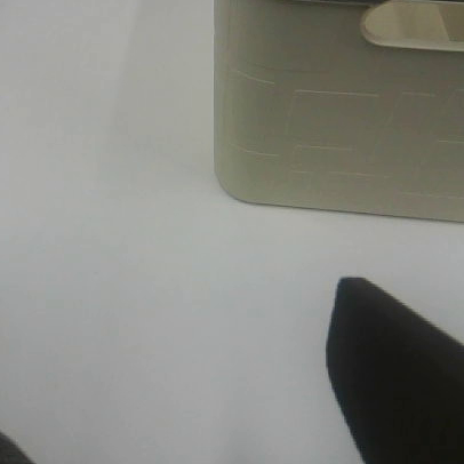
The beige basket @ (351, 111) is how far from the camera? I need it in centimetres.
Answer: 33.9
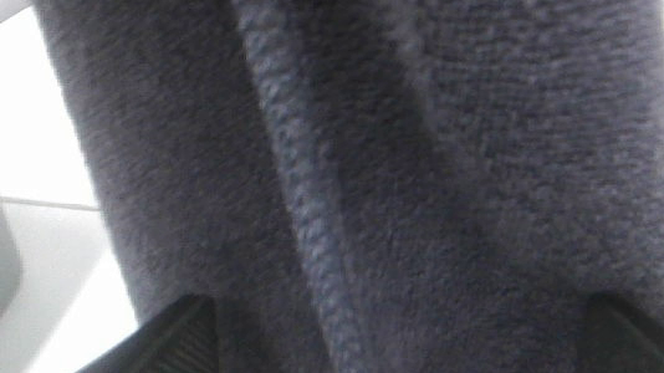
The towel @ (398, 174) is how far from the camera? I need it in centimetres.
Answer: 11.1
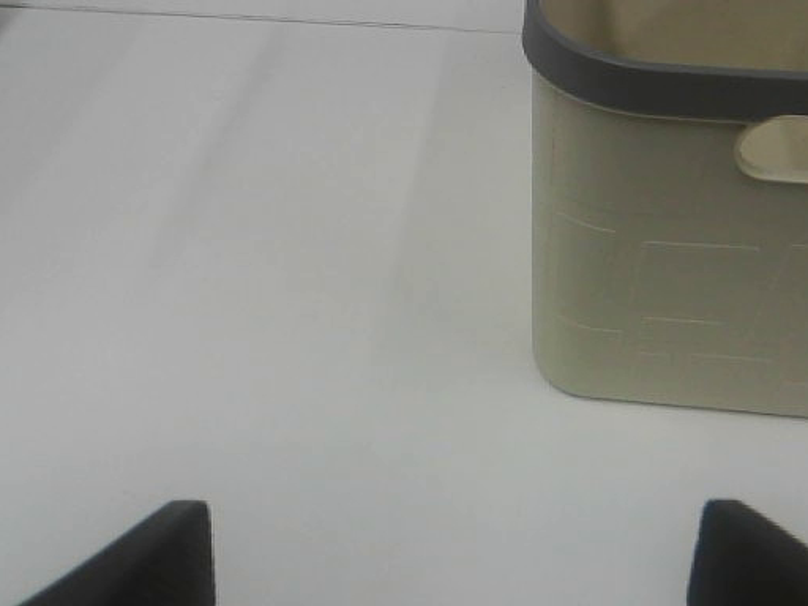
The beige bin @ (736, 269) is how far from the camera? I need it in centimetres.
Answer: 33.7
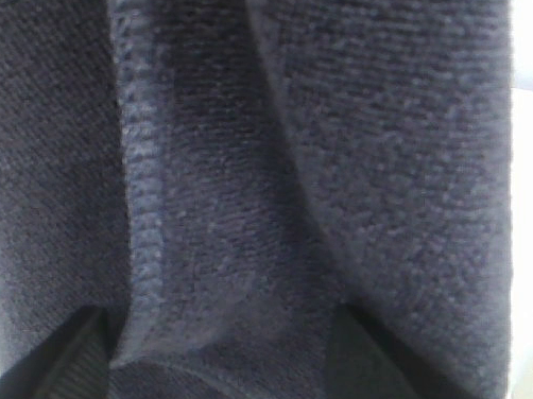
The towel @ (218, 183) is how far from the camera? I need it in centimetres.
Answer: 10.9
